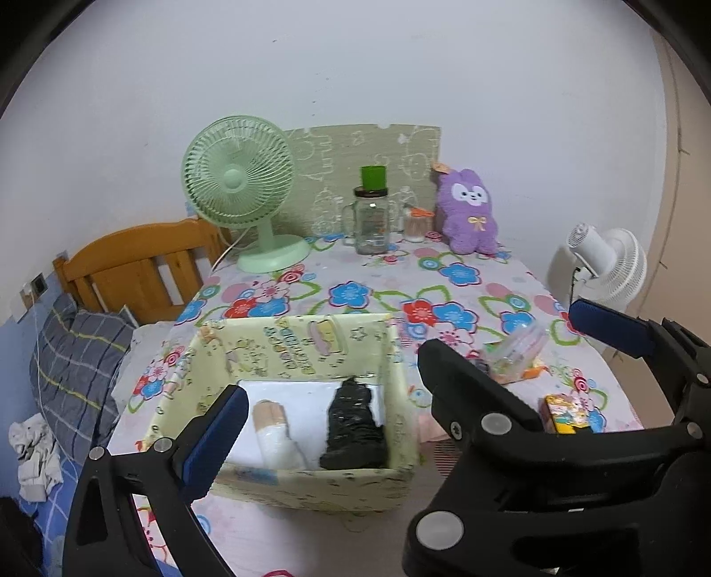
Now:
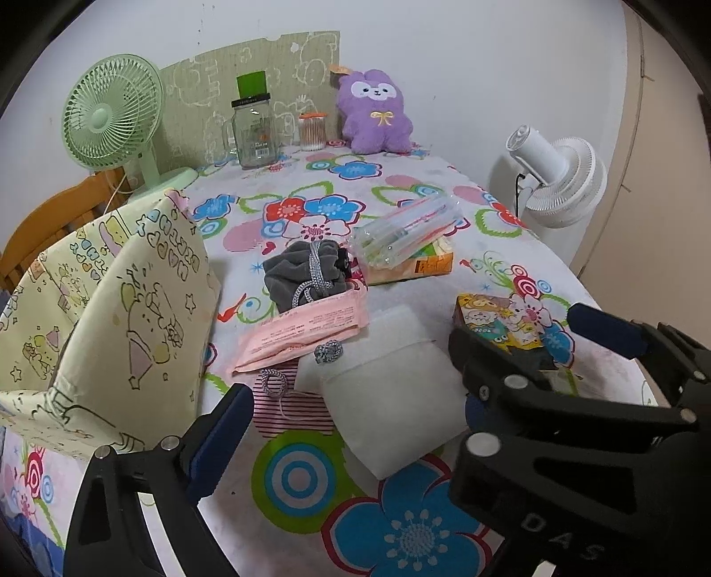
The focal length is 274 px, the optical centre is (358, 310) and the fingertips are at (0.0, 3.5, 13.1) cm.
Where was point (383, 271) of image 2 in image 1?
[504, 378]
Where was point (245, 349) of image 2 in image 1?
[434, 428]
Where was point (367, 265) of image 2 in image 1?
[497, 374]
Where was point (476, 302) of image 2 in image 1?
[556, 400]
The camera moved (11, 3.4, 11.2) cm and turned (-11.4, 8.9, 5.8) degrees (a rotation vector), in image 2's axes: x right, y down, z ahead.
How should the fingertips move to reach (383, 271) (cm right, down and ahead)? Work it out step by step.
Match in image 1: (504, 378)
Lens distortion: too large to triangulate
Depth ~ 19.8 cm
Right of the camera = (x - centre x) * depth / focal length = (383 - 358) * 19.8 / 274 = 1.8 cm
Down from the camera = (y - centre y) * depth / focal length = (271 - 310) * 19.8 / 274 = -2.8 cm
Offset = (right, down, depth) - fingertips = (1.8, -2.8, 19.8) - (0.0, 3.5, 13.1) = (1.8, -6.3, 6.7) cm
Is that point where the fingertips would close? no
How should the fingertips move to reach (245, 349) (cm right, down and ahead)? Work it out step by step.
Match in image 1: (434, 428)
Lens distortion: too large to triangulate
Depth ~ 15.2 cm
Right of the camera ~ -6.7 cm
Down from the camera ~ 2.3 cm
Offset = (right, down, depth) - fingertips = (-6.7, 2.3, 15.2) - (0.0, 3.5, 13.1) = (-6.7, -1.2, 2.1) cm
Is that point where the fingertips would close? no
